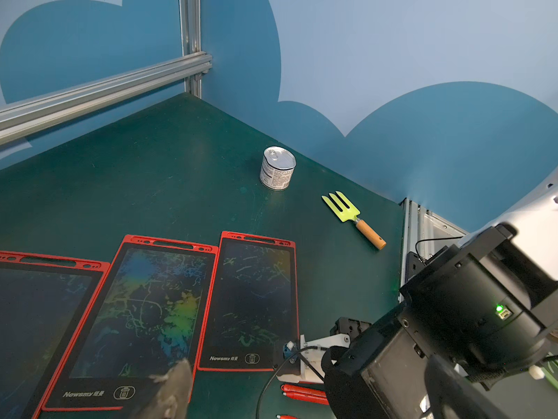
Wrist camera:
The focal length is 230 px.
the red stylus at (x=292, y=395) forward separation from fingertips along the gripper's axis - 5 in
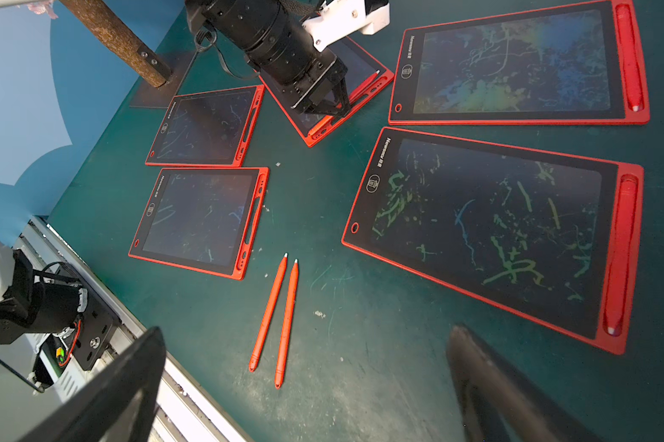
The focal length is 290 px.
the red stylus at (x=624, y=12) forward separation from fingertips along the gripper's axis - 11 in
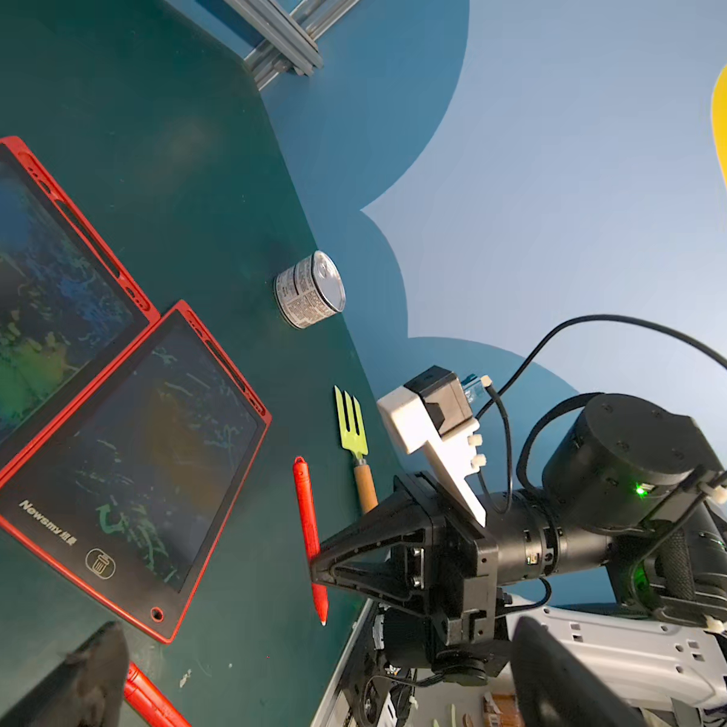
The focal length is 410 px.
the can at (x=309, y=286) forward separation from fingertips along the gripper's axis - 16 in
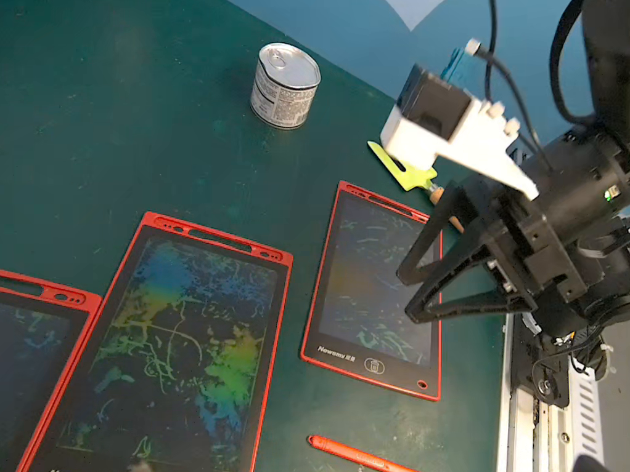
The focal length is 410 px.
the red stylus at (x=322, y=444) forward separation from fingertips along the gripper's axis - 6 in
